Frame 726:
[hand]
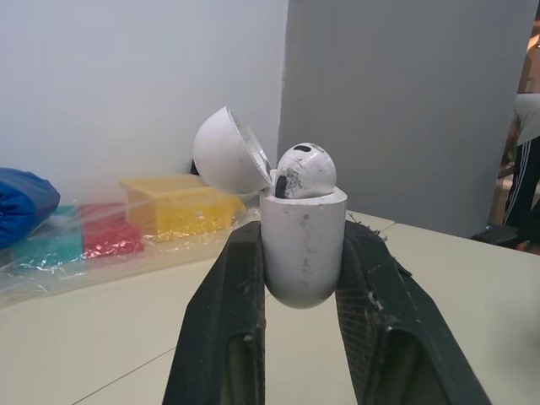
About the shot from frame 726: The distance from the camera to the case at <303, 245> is 7.3 centimetres.
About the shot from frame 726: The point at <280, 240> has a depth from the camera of 7.5 centimetres.
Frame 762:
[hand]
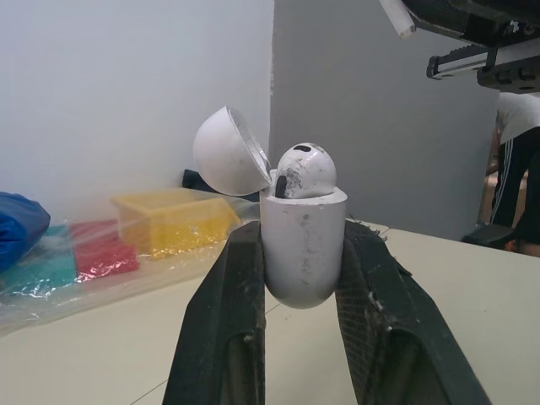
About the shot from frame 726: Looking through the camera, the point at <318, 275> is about 7.6 centimetres away.
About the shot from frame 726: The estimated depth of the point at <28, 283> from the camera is 33.2 centimetres.
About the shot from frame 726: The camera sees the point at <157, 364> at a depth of 24.3 centimetres.
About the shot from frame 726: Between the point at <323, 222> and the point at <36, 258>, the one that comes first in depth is the point at <323, 222>.
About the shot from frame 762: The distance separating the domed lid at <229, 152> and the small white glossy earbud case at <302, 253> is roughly 2.9 centimetres.
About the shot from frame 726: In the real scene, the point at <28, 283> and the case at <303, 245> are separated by 37.3 centimetres, point to point.
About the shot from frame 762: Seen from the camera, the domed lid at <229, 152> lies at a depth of 7.4 centimetres.
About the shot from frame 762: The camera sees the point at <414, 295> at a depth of 6.4 centimetres.
